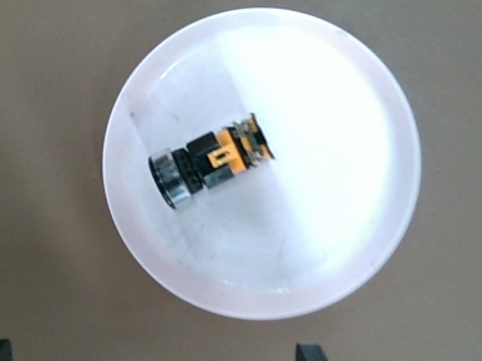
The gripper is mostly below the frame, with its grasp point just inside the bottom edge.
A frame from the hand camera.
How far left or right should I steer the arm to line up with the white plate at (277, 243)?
right: 2.6 inches
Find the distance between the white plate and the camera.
approx. 11.9 inches
